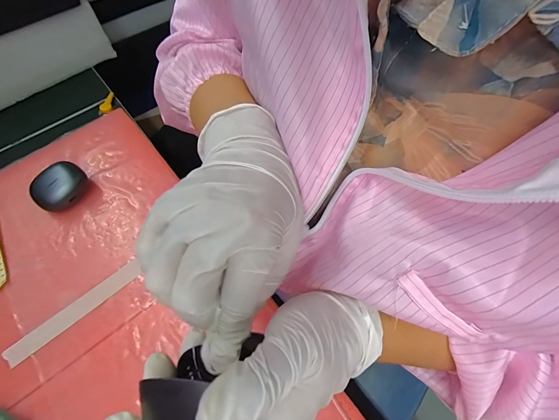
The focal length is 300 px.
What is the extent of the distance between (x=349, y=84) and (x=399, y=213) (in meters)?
0.08

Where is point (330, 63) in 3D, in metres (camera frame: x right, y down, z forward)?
(0.031, -0.087, 0.179)

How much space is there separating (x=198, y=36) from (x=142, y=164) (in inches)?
6.84

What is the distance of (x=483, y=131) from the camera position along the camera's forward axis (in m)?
0.14

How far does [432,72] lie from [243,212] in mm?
110

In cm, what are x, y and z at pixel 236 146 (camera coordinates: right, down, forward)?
(-2.7, -4.1, 19.1)

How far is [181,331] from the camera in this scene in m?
0.29

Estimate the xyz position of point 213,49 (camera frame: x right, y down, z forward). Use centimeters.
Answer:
(-5.7, -13.9, 25.9)

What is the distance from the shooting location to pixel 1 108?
16.57 inches

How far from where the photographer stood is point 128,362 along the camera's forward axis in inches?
10.72

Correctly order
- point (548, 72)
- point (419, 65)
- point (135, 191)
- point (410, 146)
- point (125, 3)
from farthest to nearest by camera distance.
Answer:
point (125, 3), point (135, 191), point (410, 146), point (419, 65), point (548, 72)

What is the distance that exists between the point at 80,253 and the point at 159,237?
0.23 meters

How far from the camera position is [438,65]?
140 millimetres

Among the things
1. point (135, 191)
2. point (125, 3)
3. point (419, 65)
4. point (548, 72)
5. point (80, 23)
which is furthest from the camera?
point (125, 3)

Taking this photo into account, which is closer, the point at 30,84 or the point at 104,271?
the point at 104,271

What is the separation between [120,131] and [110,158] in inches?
1.86

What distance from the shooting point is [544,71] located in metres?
0.12

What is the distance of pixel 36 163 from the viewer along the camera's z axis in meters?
0.37

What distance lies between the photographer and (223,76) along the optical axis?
10.33 inches

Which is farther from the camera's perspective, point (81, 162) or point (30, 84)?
point (30, 84)

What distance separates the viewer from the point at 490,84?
5.02 inches

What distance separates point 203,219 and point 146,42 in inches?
58.27

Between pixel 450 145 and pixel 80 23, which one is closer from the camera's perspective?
pixel 450 145
